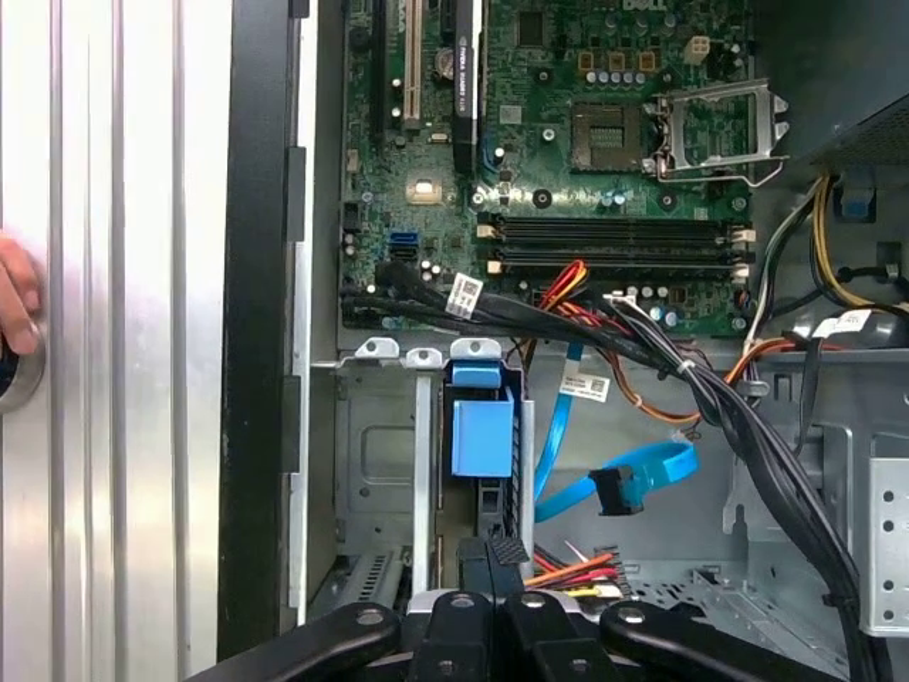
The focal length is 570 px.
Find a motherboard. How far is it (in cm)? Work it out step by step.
Location: (509, 149)
Edges: (345, 157), (734, 168)
Span in the image = √((734 - 345)² + (168 - 157)²) = 389 px
True span ≈ 22.9 cm
Distance from the camera = focal length × true span / span in the image = 570 × 22.9 / 389 = 33.6 cm
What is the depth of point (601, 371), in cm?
34.7
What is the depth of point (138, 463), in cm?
35.5
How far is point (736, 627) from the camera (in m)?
0.282
